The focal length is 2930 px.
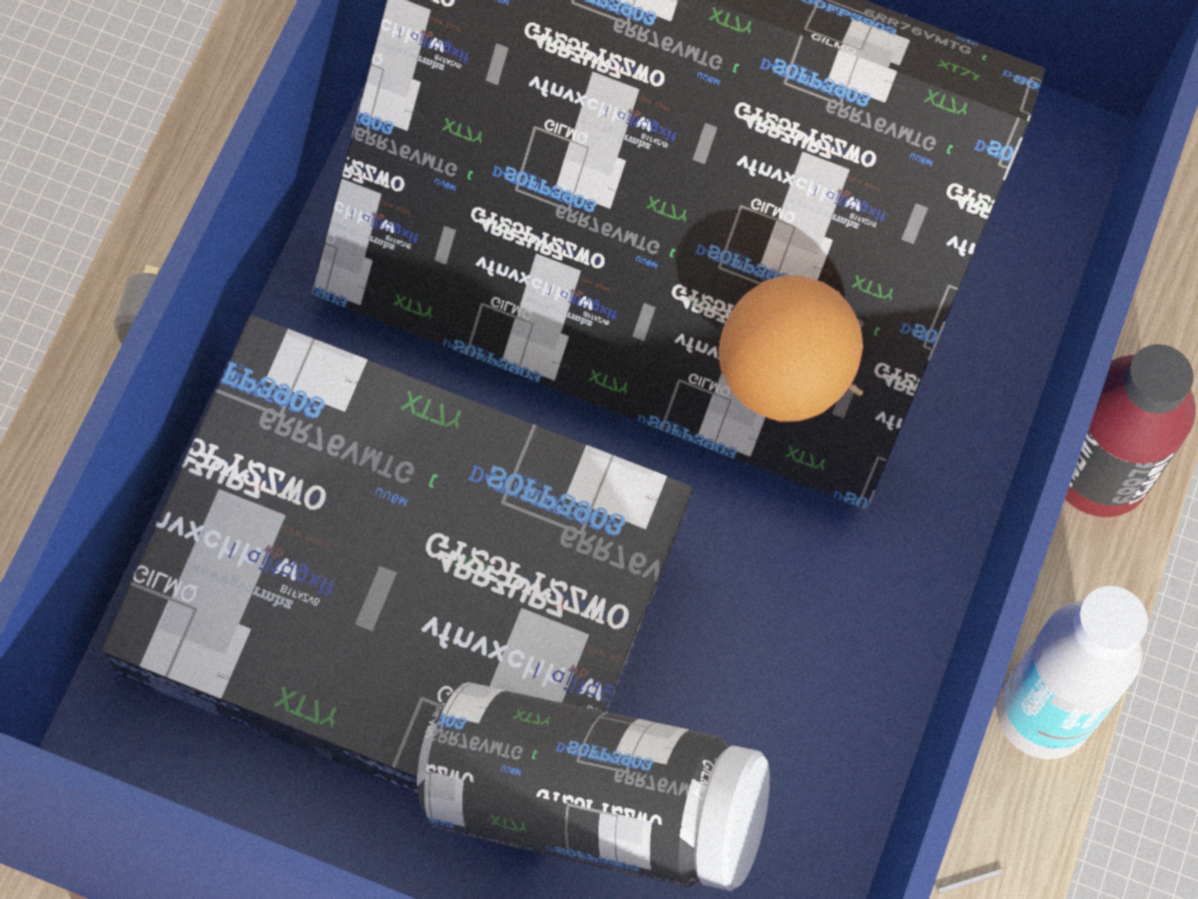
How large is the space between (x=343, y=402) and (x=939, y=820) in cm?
33.9

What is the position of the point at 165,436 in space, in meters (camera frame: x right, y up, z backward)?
(-0.201, 0.006, -1.357)

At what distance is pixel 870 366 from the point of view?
4.474 ft

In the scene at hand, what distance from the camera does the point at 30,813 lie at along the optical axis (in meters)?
1.227

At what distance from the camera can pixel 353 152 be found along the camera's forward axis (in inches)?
54.12

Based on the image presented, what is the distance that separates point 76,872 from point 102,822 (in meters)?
0.100

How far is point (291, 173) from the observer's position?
1.410m

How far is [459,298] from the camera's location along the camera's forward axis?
1403mm

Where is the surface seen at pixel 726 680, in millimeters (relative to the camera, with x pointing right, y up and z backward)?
(61, -110, -1393)

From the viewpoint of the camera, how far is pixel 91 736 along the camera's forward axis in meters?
1.350

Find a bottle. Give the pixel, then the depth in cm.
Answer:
(1133, 431), 137.6 cm

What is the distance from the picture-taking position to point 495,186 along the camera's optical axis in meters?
1.364

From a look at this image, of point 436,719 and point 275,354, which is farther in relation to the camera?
point 275,354

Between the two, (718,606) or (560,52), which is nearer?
(560,52)

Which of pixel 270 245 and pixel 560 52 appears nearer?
pixel 560 52

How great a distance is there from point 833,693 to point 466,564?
19.8cm

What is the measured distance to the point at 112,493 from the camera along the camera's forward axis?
1.294 m

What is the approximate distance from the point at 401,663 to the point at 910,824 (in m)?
0.236
